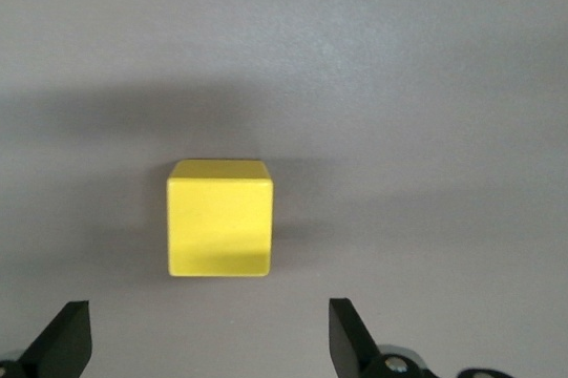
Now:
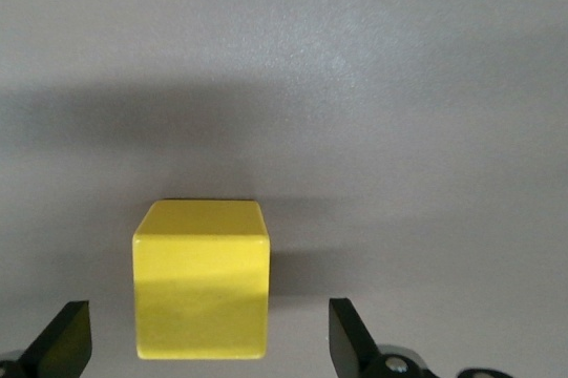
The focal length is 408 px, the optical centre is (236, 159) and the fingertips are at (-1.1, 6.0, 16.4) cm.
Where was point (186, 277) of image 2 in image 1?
[209, 211]
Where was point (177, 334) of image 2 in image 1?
[201, 256]
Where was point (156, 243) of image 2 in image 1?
[186, 184]
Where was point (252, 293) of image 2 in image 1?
[259, 224]
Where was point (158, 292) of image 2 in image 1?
[187, 222]
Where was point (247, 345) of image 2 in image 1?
[254, 266]
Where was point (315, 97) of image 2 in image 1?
[309, 76]
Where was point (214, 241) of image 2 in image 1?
[231, 183]
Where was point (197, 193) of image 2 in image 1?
[214, 154]
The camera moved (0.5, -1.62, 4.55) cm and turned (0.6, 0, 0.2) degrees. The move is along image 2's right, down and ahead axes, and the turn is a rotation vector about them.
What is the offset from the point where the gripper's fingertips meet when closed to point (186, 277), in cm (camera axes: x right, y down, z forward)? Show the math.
Match in image 1: (209, 211)
Lens distortion: small
Corrected for the turn = (209, 211) rotated by (-0.6, 0, -0.2) degrees = (209, 215)
Parallax in y = 215 − 277 = -62 px
Pixels from centre = 215 − 159 = 56 px
Depth = (focal length × move down − pixels from centre × move ahead) / parallax = (408 × (-1.62) − 56 × 4.55) / (-62) = (-660.96 − 254.8) / (-62) = -915.76 / (-62) = 14.8 cm
Right of the camera = (x − centre x) × depth / focal length = (186 − 236) × 14.8 / 408 = -1.8 cm
Down from the camera = (y − centre y) × depth / focal length = (277 − 159) × 14.8 / 408 = 4.3 cm
From the fingertips = (right, down, depth) − fingertips = (-1.8, 4.3, 14.8) − (-1.1, 6.0, 16.4) = (-0.7, -1.7, -1.6) cm
Between the fingers? no
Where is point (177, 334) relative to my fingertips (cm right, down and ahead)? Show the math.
Match in image 1: (201, 256)
Lens distortion: small
Corrected for the turn = (201, 256) rotated by (-0.6, 0, -0.2) degrees = (201, 261)
Parallax in y = 261 − 334 = -73 px
Pixels from centre = 261 − 159 = 102 px
Depth = (focal length × move down − pixels from centre × move ahead) / parallax = (408 × (-1.62) − 102 × 4.55) / (-73) = (-660.96 − 464.1) / (-73) = -1125.06 / (-73) = 15.4 cm
Right of the camera = (x − centre x) × depth / focal length = (177 − 236) × 15.4 / 408 = -2.2 cm
Down from the camera = (y − centre y) × depth / focal length = (334 − 159) × 15.4 / 408 = 6.6 cm
From the fingertips = (right, down, depth) − fingertips = (-2.2, 6.6, 15.4) − (-1.1, 6.0, 16.4) = (-1.1, 0.6, -1.0) cm
Between the fingers? yes
